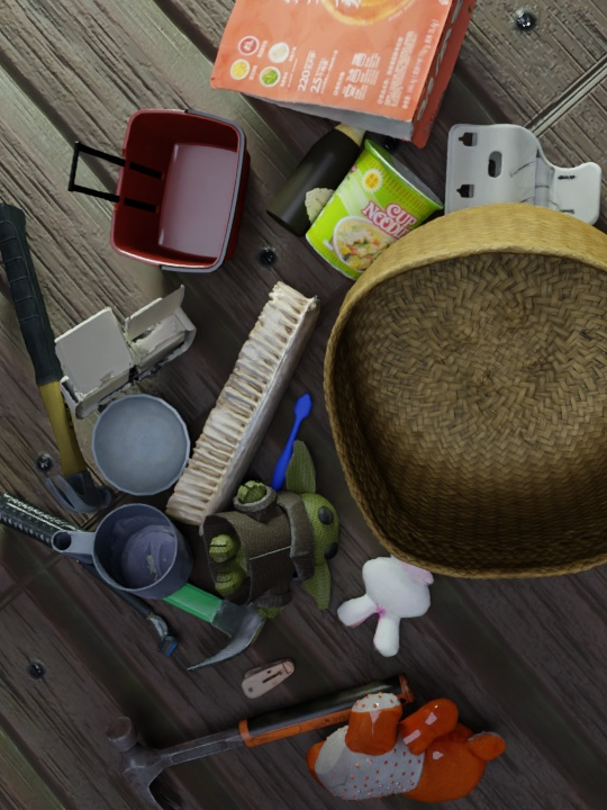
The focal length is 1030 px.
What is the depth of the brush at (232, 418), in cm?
103.6
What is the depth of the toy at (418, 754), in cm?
102.0
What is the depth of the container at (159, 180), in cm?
96.8
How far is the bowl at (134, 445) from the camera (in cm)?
108.4
